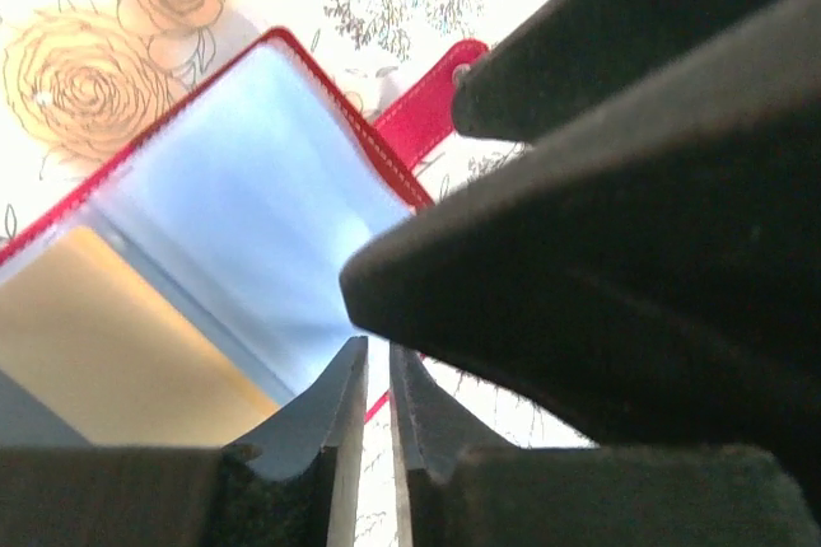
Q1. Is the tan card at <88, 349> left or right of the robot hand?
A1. left

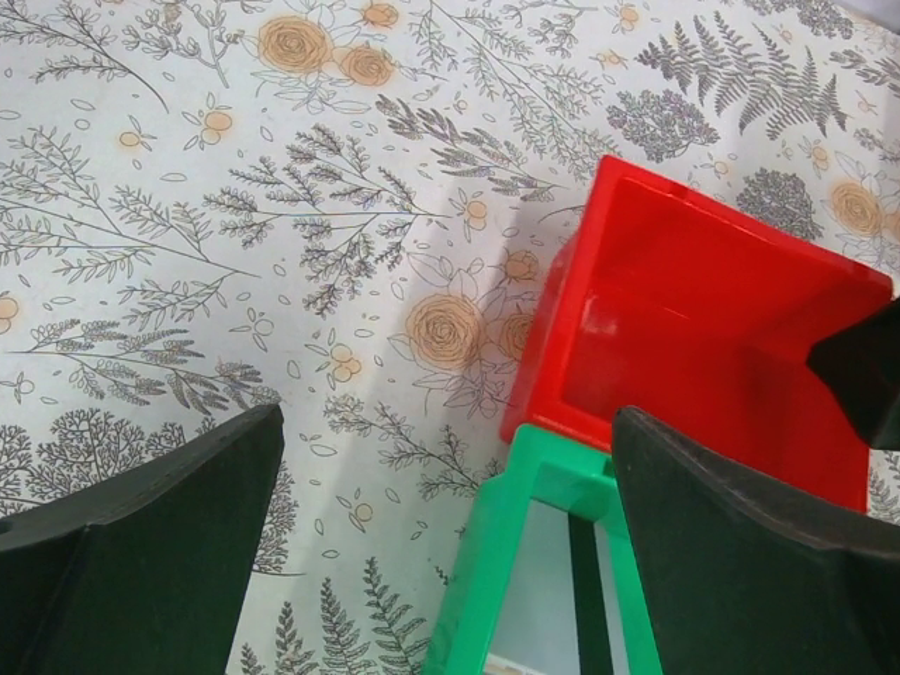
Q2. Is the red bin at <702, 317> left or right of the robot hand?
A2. right

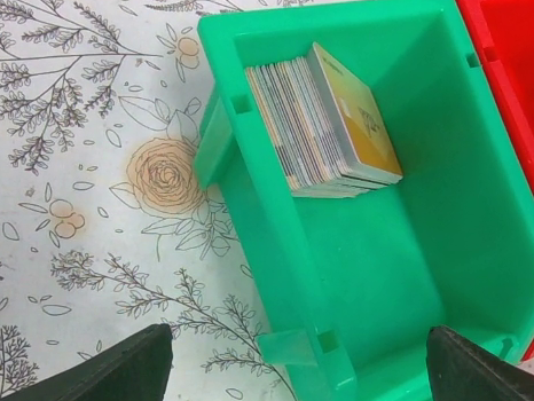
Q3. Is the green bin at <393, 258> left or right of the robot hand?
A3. right

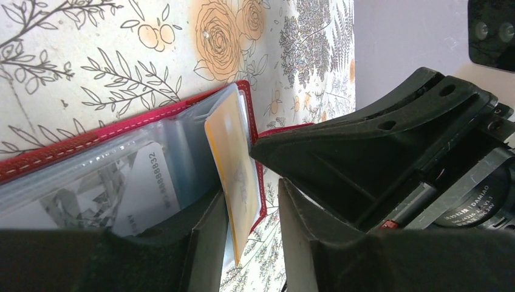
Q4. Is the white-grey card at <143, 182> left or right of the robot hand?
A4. left

